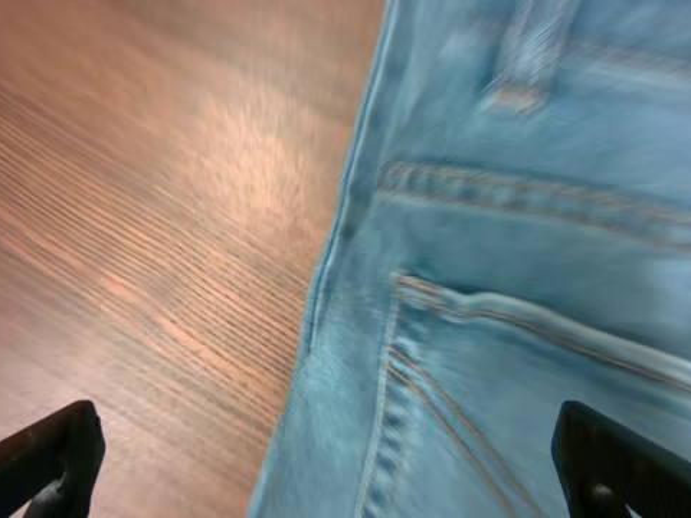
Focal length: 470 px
Compute the depth of the folded light blue jeans seen at (562, 216) in camera coordinates. Give it in centimeters. Leave out the unit. -> 18.1
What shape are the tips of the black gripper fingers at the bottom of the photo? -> They are blunt with rounded corners.
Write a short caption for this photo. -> A robot gripper hovers over blue denim laid on a wood-grain surface.
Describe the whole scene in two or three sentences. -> A piece of blue denim clothing with a stitched pocket and a belt loop lies on a brown wood-grain surface. The denim fills the right side of the view, while the bare surface shows on the left. Two black gripper fingers poke in at the lower left and lower right.
